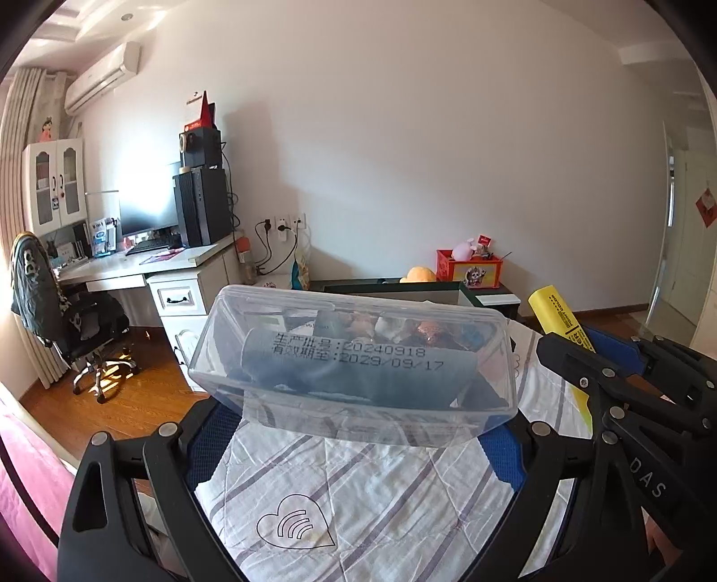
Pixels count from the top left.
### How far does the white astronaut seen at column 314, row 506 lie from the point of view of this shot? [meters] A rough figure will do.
can't see any white astronaut

